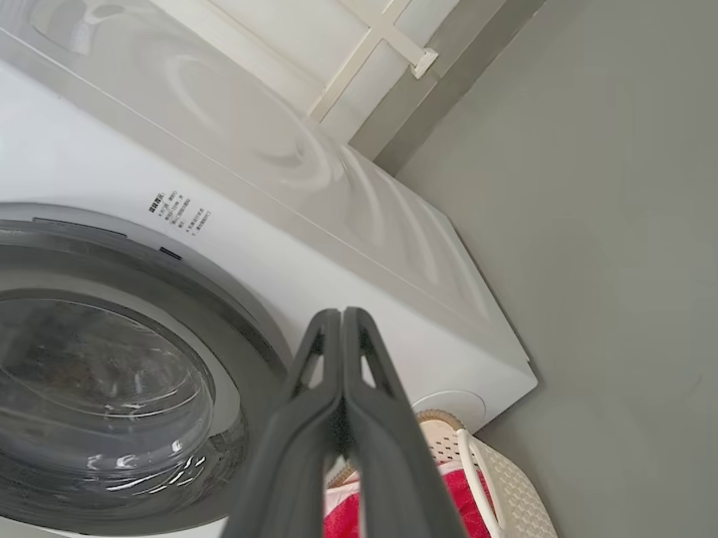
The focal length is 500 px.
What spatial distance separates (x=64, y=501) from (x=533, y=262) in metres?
0.74

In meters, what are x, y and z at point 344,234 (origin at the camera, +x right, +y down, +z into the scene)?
(-0.018, -0.038, 0.544)

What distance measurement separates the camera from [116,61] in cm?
48.0

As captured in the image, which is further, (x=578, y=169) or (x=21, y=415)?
(x=578, y=169)

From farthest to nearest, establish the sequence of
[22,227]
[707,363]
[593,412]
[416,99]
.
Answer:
[416,99] → [593,412] → [707,363] → [22,227]

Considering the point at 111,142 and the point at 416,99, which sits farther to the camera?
the point at 416,99

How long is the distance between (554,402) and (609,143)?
41.0cm

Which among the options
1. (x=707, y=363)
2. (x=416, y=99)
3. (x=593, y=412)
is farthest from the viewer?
(x=416, y=99)

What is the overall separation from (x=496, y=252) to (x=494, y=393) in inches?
11.94

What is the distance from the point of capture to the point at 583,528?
1.695 ft

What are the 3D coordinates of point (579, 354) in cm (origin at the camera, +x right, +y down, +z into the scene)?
(27.2, 10.7, 62.6)

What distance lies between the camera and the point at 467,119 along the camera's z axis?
1169mm

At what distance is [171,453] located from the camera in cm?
62.1

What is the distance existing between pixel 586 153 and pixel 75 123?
719 millimetres

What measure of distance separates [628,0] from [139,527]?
116.6 centimetres

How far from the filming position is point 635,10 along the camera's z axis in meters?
0.87

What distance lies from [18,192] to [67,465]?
0.40 metres

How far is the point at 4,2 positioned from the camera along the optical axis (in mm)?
410

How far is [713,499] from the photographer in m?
0.44

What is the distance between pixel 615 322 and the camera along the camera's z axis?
61.2 cm

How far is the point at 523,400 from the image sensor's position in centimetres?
65.1

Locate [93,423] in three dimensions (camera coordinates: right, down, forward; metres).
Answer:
(-0.354, 0.206, 0.623)
